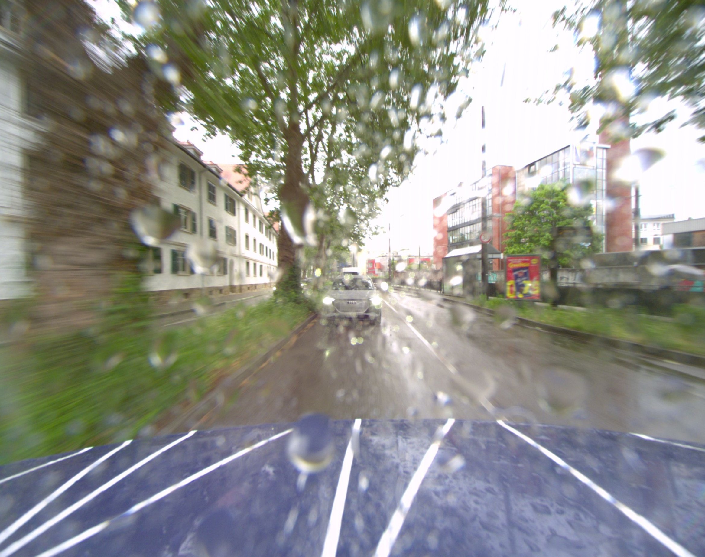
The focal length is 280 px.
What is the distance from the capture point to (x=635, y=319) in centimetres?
793

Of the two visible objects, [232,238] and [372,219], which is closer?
[372,219]

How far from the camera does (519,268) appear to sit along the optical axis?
10907 mm

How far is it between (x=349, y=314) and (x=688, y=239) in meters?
27.4

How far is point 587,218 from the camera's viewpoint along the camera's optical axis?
29290 mm

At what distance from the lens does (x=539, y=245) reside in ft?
102

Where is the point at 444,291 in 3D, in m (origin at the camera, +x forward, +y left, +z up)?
(19.51, -6.62, -0.94)

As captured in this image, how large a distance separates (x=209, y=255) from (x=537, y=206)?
34.4m

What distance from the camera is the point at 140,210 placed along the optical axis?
329 centimetres

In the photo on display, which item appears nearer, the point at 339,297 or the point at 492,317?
the point at 339,297

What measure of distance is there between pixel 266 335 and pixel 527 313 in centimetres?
924

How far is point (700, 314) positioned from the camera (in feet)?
18.6

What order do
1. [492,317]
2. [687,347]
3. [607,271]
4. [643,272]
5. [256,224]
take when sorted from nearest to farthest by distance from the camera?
[687,347]
[492,317]
[643,272]
[607,271]
[256,224]

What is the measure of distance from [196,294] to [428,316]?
16.6 meters

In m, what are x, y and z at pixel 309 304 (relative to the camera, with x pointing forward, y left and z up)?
(11.02, 1.72, -1.05)

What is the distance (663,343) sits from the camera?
517 cm

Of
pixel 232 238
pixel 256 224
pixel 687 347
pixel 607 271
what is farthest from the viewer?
pixel 256 224

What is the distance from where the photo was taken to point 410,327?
903cm

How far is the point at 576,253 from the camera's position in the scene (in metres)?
29.6

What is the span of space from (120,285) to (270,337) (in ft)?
12.7

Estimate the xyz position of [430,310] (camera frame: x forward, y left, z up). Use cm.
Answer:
(1346, -383, -158)

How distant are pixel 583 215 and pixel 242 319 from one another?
3633cm

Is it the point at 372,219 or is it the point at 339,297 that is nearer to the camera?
the point at 339,297
